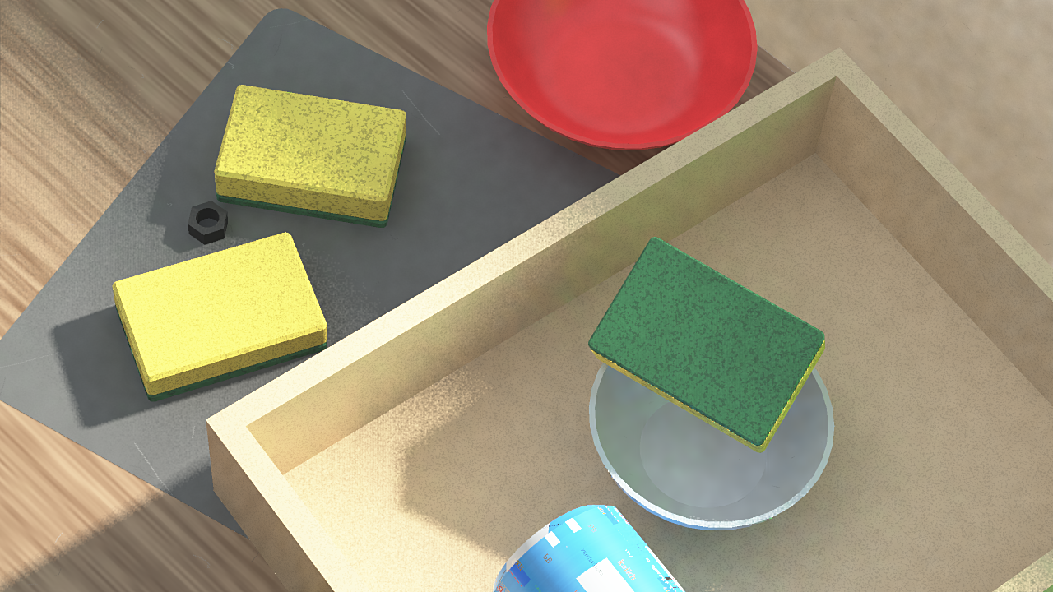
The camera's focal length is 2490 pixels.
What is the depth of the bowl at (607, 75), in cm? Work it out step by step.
Physical span ≈ 13.9 cm
Edges: (498, 75), (751, 75)
Span in pixels = 751 − 498 = 253 px
Depth = focal length × physical span / span in pixels = 2490 × 13.9 / 253 = 136.8 cm
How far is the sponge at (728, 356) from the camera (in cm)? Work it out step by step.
Physical span ≈ 10.1 cm
Edges: (619, 292), (796, 396)
Span in pixels = √((796 − 619)² + (396 − 292)²) = 205 px
Depth = focal length × physical span / span in pixels = 2490 × 10.1 / 205 = 122.7 cm
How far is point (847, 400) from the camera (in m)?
1.302
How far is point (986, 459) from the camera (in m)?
1.289
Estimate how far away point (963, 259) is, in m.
1.308
